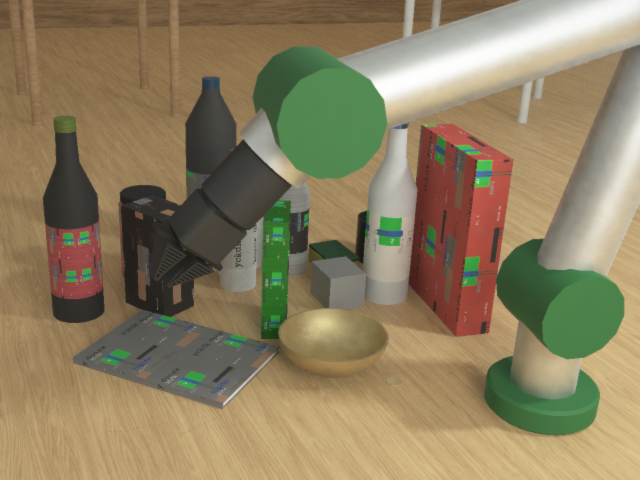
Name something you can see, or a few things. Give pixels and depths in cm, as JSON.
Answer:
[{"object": "bottle", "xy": [72, 232], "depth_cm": 116.8}, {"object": "bowl", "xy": [333, 341], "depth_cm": 118.8}]

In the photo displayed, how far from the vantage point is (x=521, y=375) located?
3.404 feet

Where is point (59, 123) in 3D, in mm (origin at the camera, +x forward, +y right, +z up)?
(1129, -357, 160)

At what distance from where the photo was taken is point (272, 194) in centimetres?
82.6

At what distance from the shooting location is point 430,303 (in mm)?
1316

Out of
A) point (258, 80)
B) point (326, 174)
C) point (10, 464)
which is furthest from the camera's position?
point (10, 464)

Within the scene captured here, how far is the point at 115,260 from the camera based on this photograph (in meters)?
1.435

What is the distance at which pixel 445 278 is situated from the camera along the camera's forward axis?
1.256 m

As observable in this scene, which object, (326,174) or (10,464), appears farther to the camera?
(10,464)

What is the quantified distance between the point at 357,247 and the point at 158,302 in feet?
1.307

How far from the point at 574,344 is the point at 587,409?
3.80 inches

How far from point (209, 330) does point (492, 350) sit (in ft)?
1.360

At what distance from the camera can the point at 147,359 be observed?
44.07 inches

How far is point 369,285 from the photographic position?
132.5cm

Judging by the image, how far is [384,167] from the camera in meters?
1.261

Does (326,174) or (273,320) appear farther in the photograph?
(273,320)

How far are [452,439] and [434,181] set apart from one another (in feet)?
1.406

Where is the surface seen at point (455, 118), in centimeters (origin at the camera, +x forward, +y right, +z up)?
(250.3, 41.2, 37.0)
